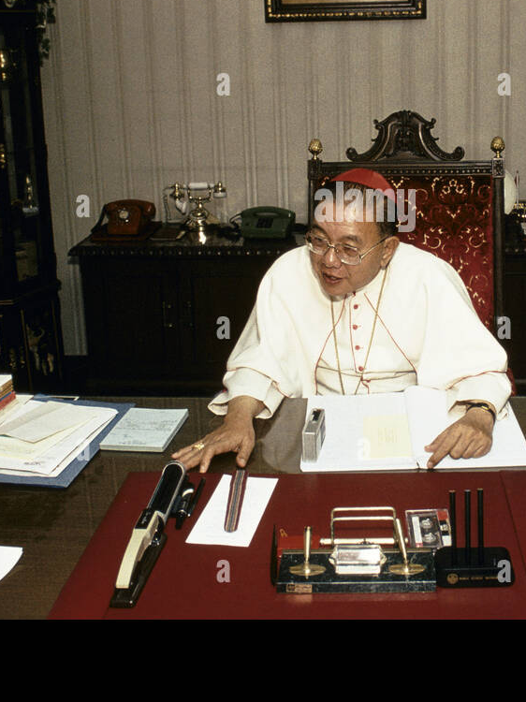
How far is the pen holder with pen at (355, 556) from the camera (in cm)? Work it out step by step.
Edges: (273, 552), (437, 549)
Real span across the line of sight ≈ 25.0 cm
Apparent span = √((437 − 273)² + (552 − 549)²) = 164 px
Focal length ≈ 800 px
Depth = focal length × real span / apparent span = 800 × 25.0 / 164 = 122.0 cm
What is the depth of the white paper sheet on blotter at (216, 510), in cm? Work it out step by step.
Edges: (186, 543), (277, 478)
Real span across the line of sight ≈ 19.5 cm
Apparent span = √((277 − 186)² + (543 − 478)²) = 112 px
Depth = focal length × real span / apparent span = 800 × 19.5 / 112 = 139.3 cm
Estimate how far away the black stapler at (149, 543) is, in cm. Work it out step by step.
Edges: (184, 467), (113, 608)
Real span across the line of sight ≈ 25.3 cm
Apparent span = √((184 − 113)² + (608 − 467)²) = 158 px
Depth = focal length × real span / apparent span = 800 × 25.3 / 158 = 128.1 cm
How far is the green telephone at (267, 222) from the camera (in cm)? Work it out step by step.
Edges: (239, 222), (294, 222)
Real span across the line of sight ≈ 25.5 cm
Apparent span = 294 − 239 = 55 px
Depth = focal length × real span / apparent span = 800 × 25.5 / 55 = 370.9 cm
